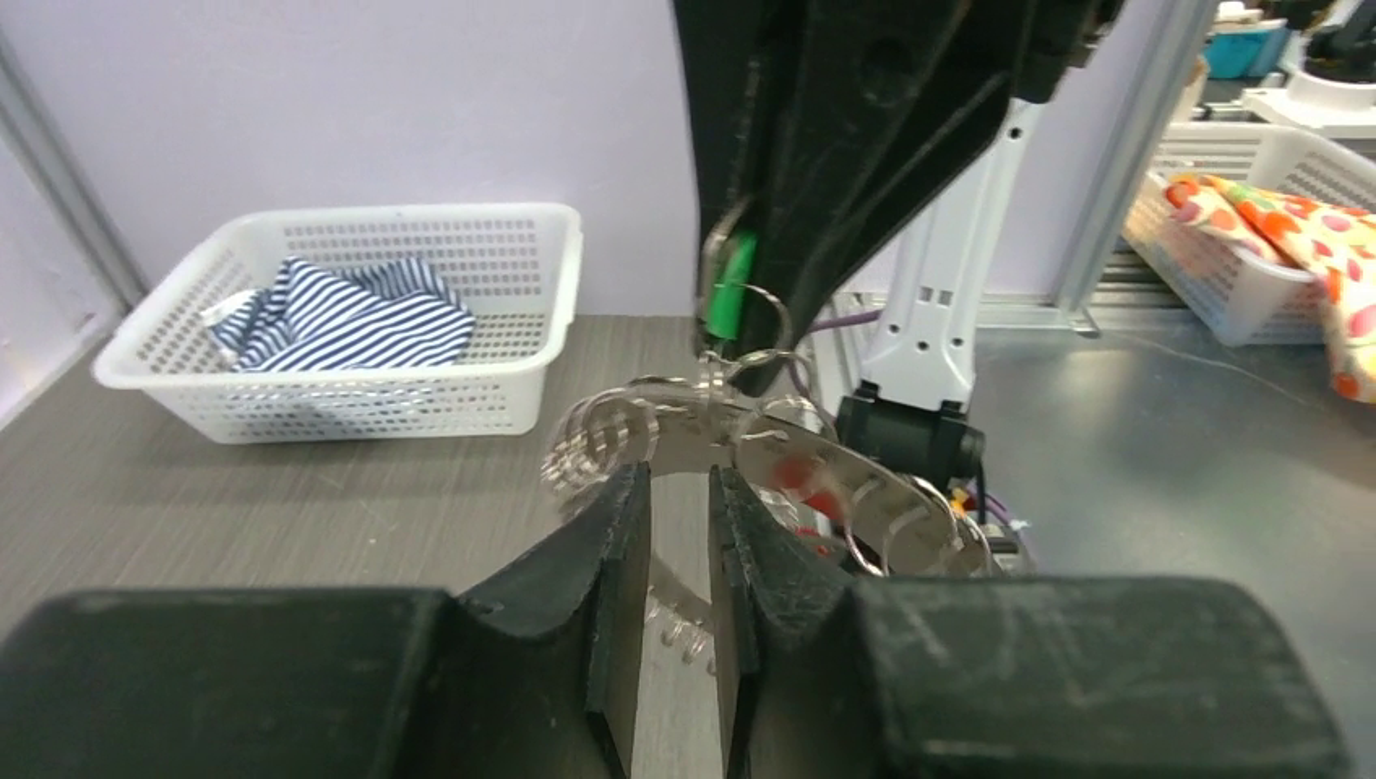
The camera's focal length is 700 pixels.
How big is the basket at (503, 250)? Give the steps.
Actual size ≈ 35.4 cm
Edges: (117, 331), (571, 316)
Apparent size = √((571 − 117)² + (331 − 316)²) = 454 px
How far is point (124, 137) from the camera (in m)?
0.67
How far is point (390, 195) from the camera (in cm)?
70.0
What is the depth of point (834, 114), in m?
0.10
